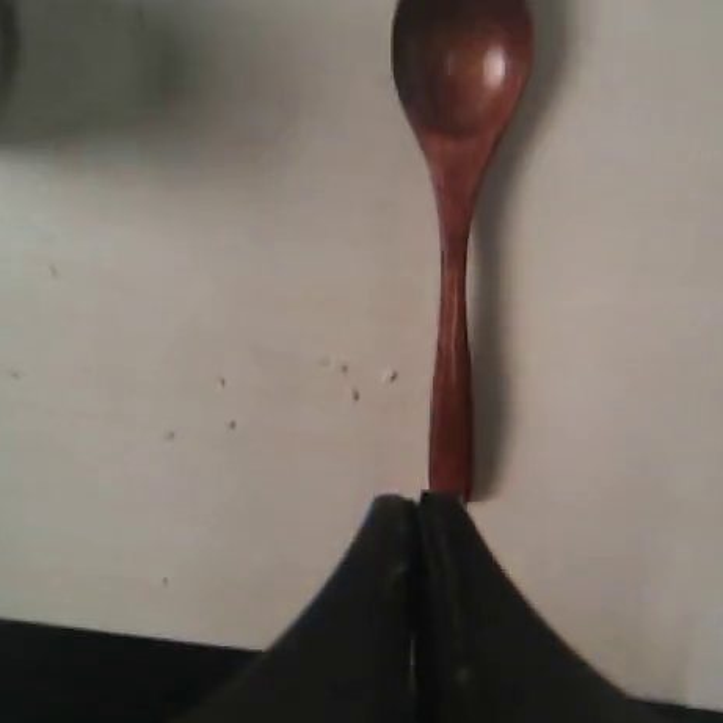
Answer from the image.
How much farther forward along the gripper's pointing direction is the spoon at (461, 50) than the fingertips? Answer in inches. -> I'd say 5 in.
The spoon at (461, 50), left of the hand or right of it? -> From what I can see, right.
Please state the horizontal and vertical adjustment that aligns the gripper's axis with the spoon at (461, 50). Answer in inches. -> Move 1 in to the right and 3 in up.
